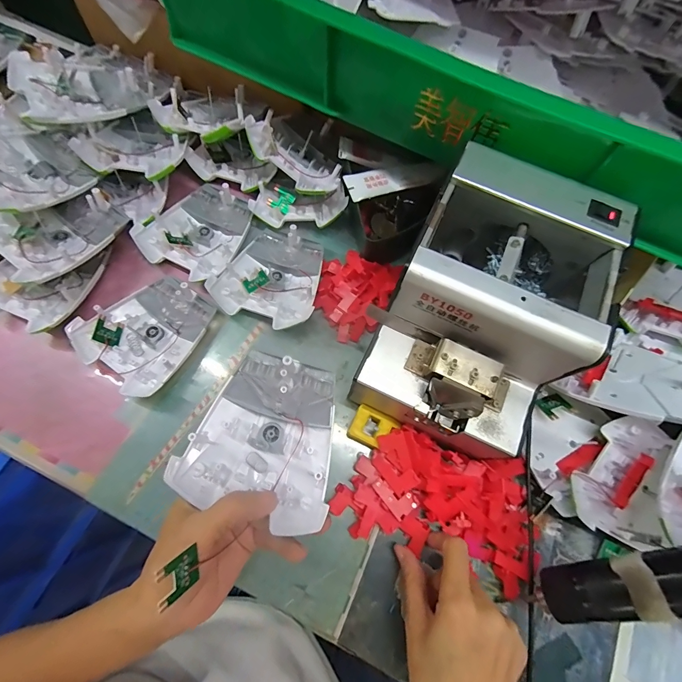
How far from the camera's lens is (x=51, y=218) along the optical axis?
1.054 ft

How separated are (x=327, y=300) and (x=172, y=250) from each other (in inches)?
6.49

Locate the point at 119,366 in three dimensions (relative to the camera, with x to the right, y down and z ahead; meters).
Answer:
(-0.195, 0.022, 0.310)

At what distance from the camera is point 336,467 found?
12.19 inches

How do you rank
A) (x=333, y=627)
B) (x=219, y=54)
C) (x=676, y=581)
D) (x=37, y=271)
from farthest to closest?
(x=219, y=54)
(x=37, y=271)
(x=333, y=627)
(x=676, y=581)

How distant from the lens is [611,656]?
27.0cm

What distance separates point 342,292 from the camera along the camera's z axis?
1.127 feet

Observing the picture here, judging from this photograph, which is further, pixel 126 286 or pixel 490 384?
pixel 126 286

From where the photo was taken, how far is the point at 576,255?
24.8 cm

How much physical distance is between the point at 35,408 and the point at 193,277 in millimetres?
179

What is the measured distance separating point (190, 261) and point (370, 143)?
219 millimetres

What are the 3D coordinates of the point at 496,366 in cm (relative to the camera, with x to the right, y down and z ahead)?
(10.3, 1.7, 23.3)

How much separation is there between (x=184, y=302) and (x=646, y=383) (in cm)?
40.9

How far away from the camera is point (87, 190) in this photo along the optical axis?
12.92 inches

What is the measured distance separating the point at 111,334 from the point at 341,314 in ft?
0.695

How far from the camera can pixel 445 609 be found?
0.221 metres

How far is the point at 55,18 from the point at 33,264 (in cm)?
51.5

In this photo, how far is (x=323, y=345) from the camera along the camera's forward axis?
13.33 inches

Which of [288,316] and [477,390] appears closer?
[477,390]

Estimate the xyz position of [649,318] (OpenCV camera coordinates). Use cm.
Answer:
(29.9, -2.2, 34.0)

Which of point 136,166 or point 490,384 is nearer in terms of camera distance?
point 490,384

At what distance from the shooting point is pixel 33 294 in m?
0.330

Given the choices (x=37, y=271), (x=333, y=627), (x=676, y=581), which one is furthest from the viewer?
(x=37, y=271)
